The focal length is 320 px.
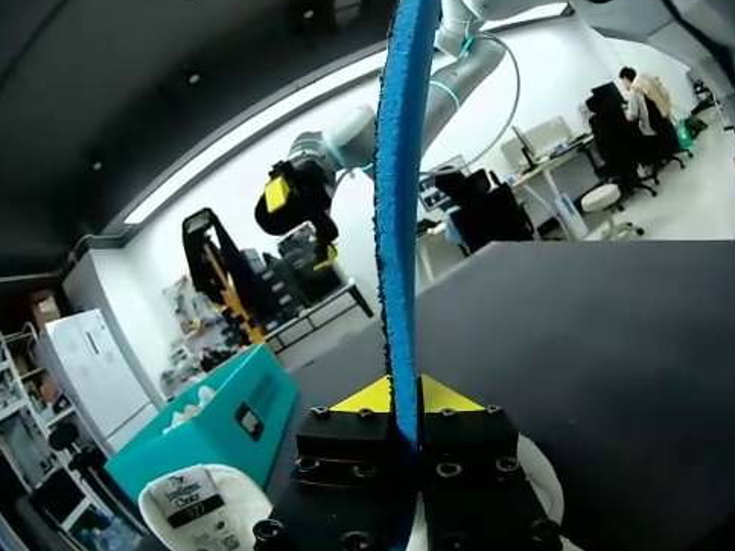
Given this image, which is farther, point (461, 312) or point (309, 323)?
point (309, 323)

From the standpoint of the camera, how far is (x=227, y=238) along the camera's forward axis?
7.884 feet

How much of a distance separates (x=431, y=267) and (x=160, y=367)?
3.04 m

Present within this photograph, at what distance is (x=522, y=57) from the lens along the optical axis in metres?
2.96

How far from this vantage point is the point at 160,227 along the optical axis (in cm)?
310.0

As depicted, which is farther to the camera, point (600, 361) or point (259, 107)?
point (259, 107)

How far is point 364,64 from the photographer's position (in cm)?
271.2

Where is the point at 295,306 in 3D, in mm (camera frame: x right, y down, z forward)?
(-629, 276, 2774)

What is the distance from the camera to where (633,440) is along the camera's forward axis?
0.466 ft

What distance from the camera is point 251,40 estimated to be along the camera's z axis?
8.098 feet

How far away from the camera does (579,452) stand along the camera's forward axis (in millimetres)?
171

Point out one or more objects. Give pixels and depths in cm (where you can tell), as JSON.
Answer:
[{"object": "shoe", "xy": [198, 504]}, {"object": "insole", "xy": [400, 187], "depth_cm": 6.6}]

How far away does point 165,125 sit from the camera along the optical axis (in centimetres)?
263.1

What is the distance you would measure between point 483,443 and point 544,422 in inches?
8.40

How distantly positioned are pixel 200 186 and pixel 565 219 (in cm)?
371.8

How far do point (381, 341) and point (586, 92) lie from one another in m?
4.46

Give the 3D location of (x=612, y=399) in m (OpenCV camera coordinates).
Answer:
(0.192, 0.106, 0.190)

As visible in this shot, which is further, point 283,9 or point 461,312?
point 283,9
